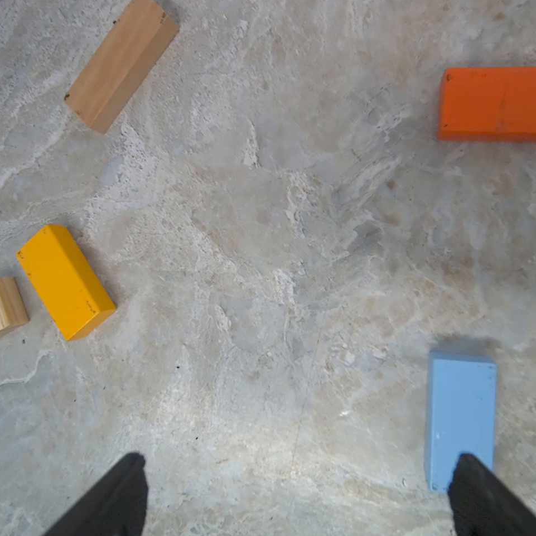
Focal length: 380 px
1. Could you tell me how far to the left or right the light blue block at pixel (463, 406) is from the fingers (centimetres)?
Centering the tool tip on the light blue block at pixel (463, 406) calls for a sideways translation of 7.7 centimetres right.
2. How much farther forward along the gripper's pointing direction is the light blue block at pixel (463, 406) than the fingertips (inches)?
Ignoring sideways offset, the light blue block at pixel (463, 406) is ahead of the fingertips along the gripper's pointing direction by 2.8 inches.
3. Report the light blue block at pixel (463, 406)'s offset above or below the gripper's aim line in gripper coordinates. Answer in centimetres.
The up/down move of the end effector in its own frame that lines it up with the light blue block at pixel (463, 406) is 5.3 centimetres down.
